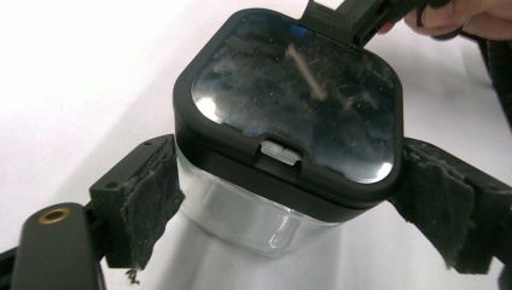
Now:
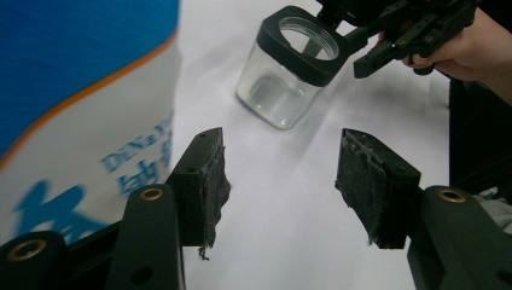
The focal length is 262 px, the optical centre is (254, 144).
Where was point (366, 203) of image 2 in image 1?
on the gripper
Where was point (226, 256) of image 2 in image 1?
out of view
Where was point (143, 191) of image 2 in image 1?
on the gripper
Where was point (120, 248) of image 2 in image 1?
on the gripper
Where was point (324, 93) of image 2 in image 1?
hidden
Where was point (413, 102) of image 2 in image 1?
[449, 95]
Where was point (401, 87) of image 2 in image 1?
[426, 77]
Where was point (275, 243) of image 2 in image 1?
out of view
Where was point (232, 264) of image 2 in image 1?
out of view
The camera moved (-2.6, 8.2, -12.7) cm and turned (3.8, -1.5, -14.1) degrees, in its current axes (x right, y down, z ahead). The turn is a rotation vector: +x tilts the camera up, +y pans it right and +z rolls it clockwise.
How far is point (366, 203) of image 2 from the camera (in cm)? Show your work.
Match in image 1: it moves with the camera, so can't triangulate
Depth by eye ≈ 8.5 cm
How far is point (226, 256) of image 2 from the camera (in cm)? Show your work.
Match in image 1: out of view, so can't triangulate
Depth by eye ≈ 17.5 cm
